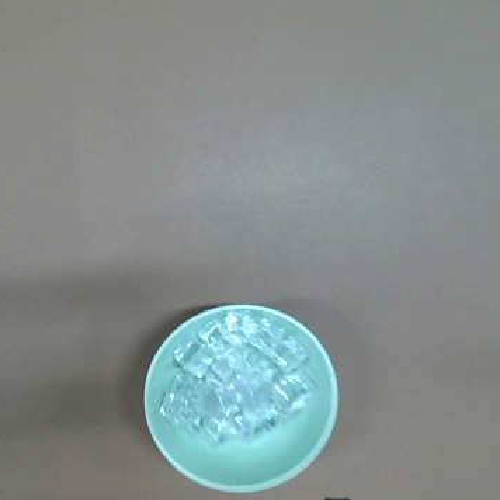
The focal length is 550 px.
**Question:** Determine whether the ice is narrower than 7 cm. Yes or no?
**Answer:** No.

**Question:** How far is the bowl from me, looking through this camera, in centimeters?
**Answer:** 39 cm.

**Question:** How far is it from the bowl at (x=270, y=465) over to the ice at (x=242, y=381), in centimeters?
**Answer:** 6 cm.

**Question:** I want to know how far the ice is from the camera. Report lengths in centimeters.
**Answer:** 40 cm.

